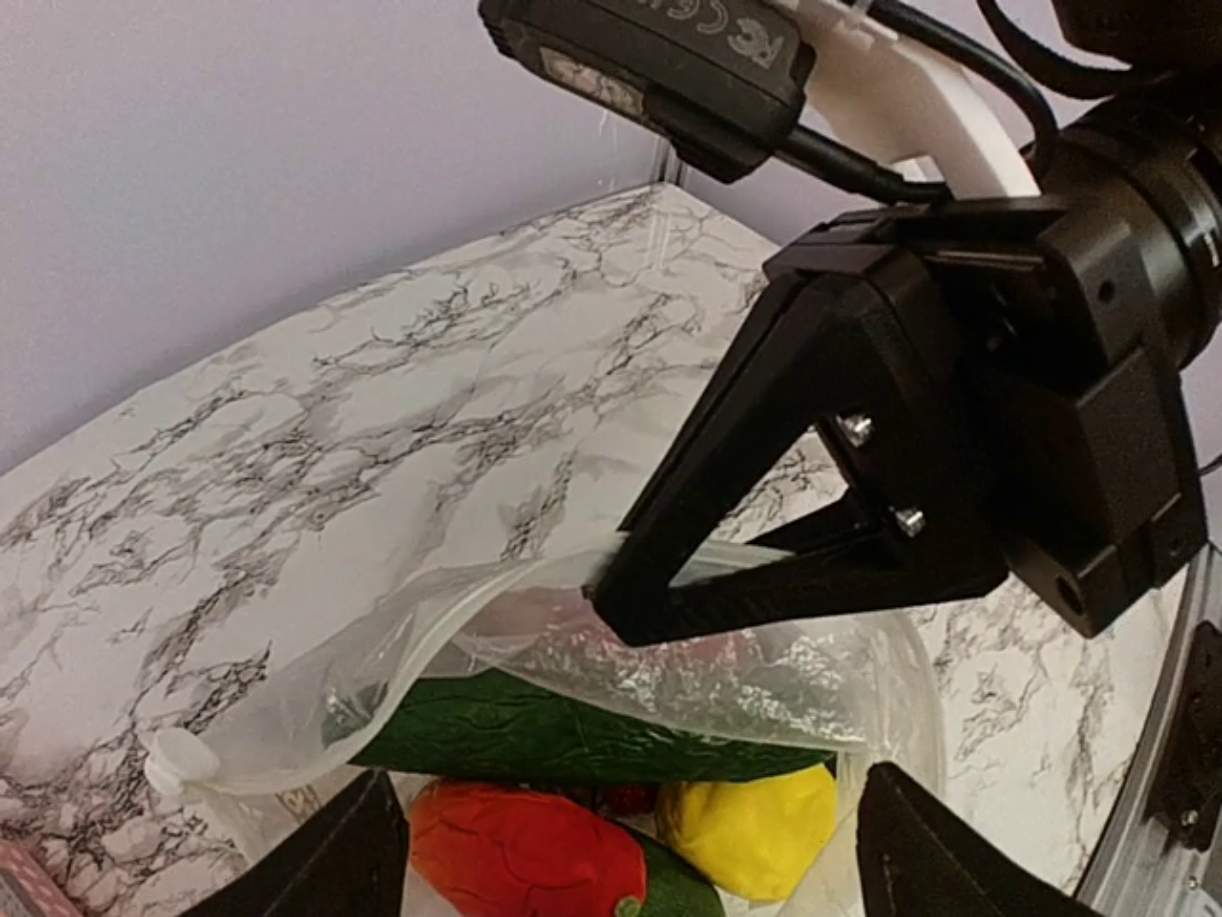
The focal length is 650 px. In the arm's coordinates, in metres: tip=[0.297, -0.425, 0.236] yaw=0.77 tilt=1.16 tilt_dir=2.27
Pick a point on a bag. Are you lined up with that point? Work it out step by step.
Bag: at (842, 686)
Going straight down, the gripper lands at: (586, 862)
Gap right in the picture ≈ 0.053 m
Gap up in the picture ≈ 0.031 m
Picture right, in the arm's axes = (cos(yaw), sin(yaw)) = (cos(0.77), sin(0.77)) = (0.718, 0.696)
Picture up, in the arm's axes = (-sin(yaw), cos(yaw)) = (-0.696, 0.718)
Move = gap right * picture right + gap up * picture up = 0.053 * (0.718, 0.696) + 0.031 * (-0.696, 0.718) = (0.016, 0.059) m
New position = tip + move = (0.297, -0.425) + (0.016, 0.059) = (0.313, -0.366) m
Length of the move = sqrt(0.016^2 + 0.059^2) = 0.061 m
Lined up (within 0.02 m)? 0.061 >= 0.02, so no
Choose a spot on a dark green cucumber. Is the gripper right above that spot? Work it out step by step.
Dark green cucumber: at (489, 726)
Going straight down, the gripper lands at: (586, 862)
Gap right in the picture ≈ -0.029 m
Gap up in the picture ≈ 0.038 m
Picture right, in the arm's axes = (cos(yaw), sin(yaw)) = (cos(0.77), sin(0.77)) = (0.718, 0.696)
Picture up, in the arm's axes = (-sin(yaw), cos(yaw)) = (-0.696, 0.718)
Move = gap right * picture right + gap up * picture up = -0.029 * (0.718, 0.696) + 0.038 * (-0.696, 0.718) = (-0.047, 0.007) m
New position = tip + move = (0.297, -0.425) + (-0.047, 0.007) = (0.250, -0.418) m
Length of the move = sqrt((-0.047)^2 + 0.007^2) = 0.048 m
Lined up (within 0.02 m)? 0.048 >= 0.02, so no
